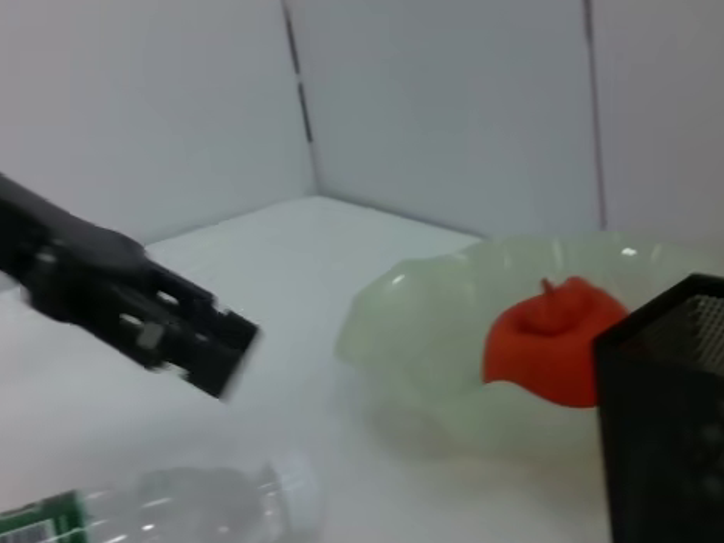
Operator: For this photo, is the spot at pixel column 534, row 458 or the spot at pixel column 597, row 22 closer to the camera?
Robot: The spot at pixel column 534, row 458
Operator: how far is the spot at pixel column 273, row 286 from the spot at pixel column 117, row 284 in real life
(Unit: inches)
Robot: Approx. 14.5 inches
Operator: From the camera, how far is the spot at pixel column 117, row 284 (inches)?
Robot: Approx. 15.4 inches
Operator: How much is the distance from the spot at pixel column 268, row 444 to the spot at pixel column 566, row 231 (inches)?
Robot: Approx. 11.7 inches
